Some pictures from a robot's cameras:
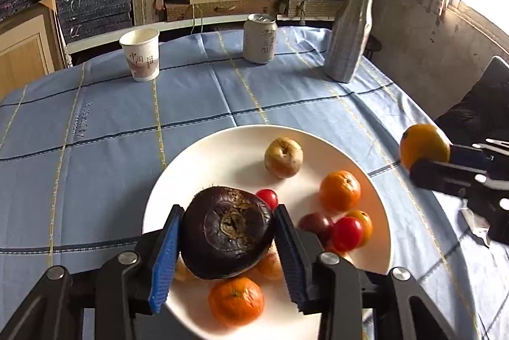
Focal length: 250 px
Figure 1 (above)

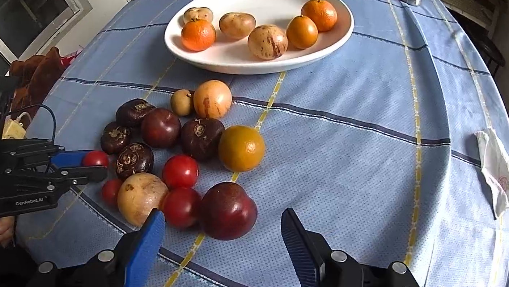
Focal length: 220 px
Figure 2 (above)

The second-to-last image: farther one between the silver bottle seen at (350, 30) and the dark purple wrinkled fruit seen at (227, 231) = The silver bottle.
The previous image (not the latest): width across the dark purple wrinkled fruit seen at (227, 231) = 0.04 m.
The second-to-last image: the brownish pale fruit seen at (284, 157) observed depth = 0.27 m.
